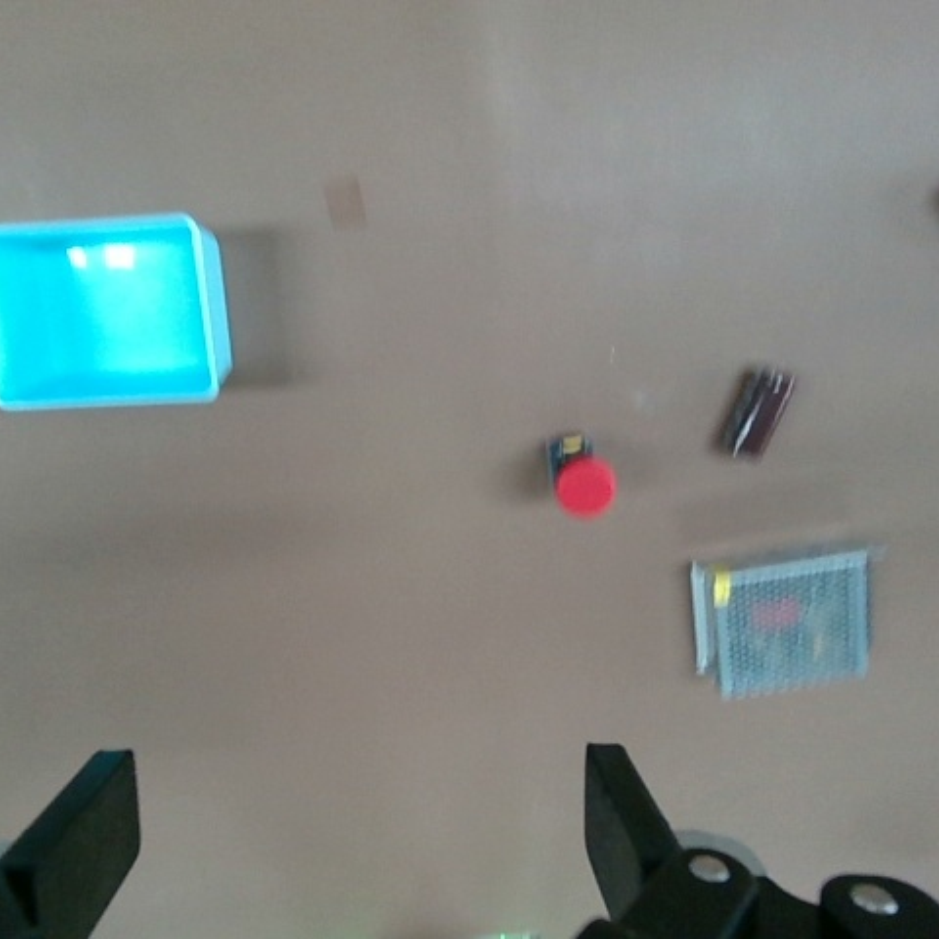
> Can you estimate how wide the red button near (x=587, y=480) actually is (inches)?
1.5
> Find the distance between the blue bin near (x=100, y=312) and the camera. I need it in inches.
21.0
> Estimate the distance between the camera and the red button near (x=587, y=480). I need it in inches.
19.3
